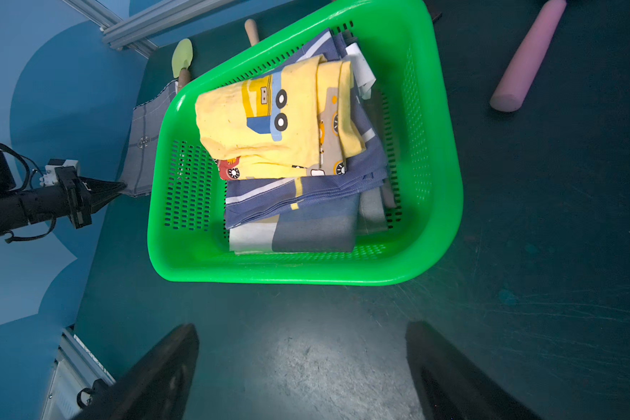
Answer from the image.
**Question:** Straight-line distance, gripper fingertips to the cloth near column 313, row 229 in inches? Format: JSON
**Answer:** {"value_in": 7.1}

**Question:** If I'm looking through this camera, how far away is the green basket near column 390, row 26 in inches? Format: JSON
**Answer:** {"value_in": 9.4}

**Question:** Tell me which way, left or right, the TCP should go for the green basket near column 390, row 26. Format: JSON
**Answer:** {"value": "right"}

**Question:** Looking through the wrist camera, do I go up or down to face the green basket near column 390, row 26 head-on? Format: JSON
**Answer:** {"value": "up"}

